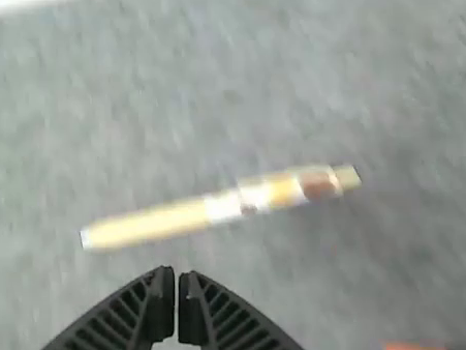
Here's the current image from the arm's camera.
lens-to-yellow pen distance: 255 millimeters.
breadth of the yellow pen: 18 millimeters.
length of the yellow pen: 155 millimeters.
